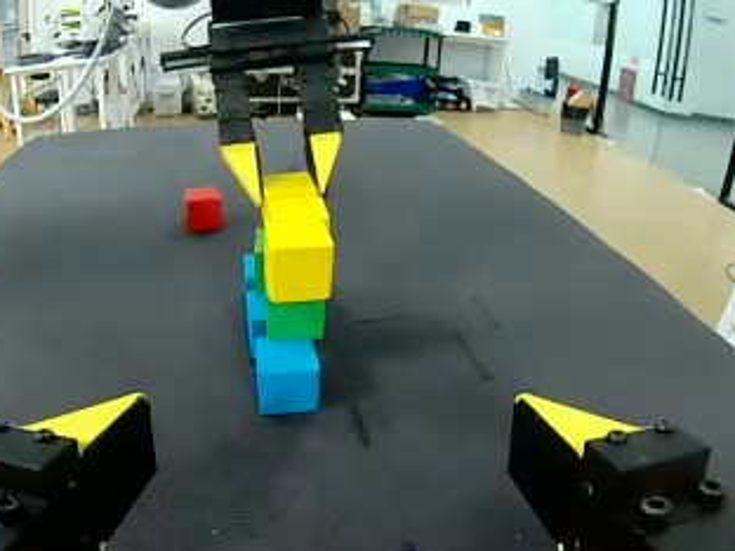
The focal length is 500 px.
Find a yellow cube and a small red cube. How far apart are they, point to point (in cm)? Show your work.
Yellow cube: at (300, 246), depth ≈ 22.6 cm
Small red cube: at (206, 203), depth ≈ 42.1 cm
Difference across the image ≈ 10.7 cm
Depth difference = 42.1 − 22.6 = 19.5 cm
Straight-line distance = √(difference across the image² + depth difference²) = √(10.7² + 19.5²) = 22.2 cm
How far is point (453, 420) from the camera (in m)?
0.246
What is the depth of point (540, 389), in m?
0.267
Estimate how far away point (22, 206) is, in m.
0.451
